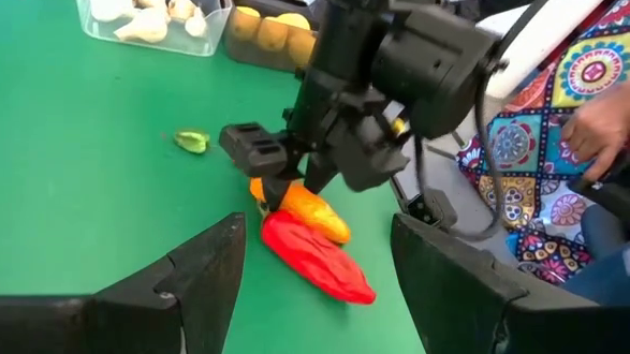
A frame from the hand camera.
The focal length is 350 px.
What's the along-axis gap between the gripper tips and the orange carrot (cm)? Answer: About 22.4 centimeters.
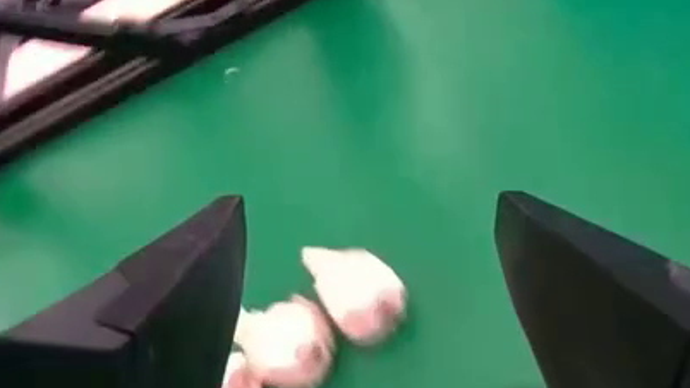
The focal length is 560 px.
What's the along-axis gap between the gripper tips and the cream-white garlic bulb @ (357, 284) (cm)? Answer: About 13.6 centimeters.
